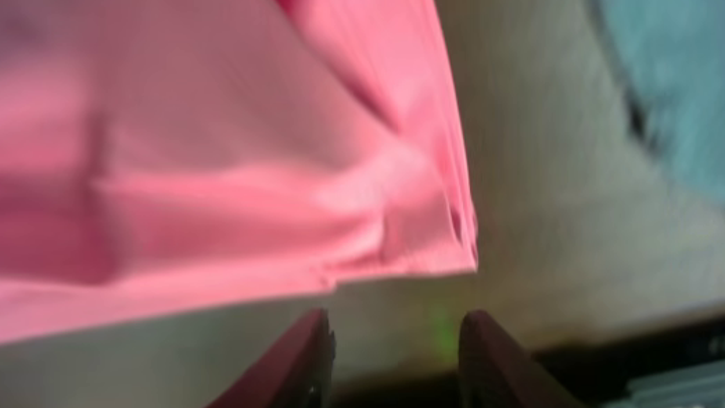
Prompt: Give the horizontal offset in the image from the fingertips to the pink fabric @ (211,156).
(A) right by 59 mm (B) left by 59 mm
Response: B

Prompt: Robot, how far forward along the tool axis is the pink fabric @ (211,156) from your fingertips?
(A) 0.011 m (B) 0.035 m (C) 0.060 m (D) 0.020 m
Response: C

